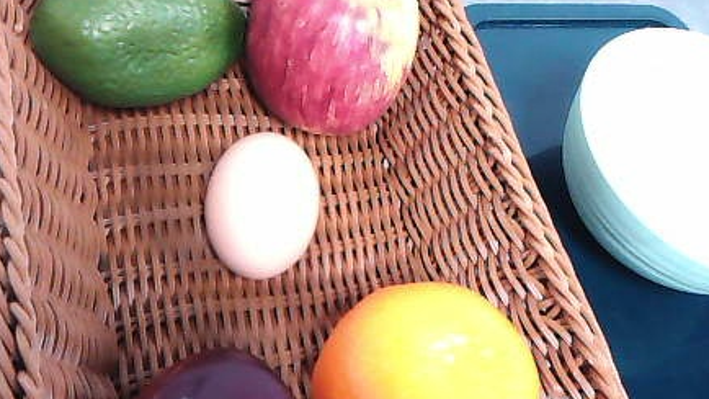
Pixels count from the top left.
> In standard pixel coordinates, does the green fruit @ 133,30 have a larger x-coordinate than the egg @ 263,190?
no
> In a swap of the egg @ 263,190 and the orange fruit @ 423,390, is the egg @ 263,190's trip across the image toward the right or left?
right
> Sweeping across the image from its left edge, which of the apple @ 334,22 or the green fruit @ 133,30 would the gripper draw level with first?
the green fruit
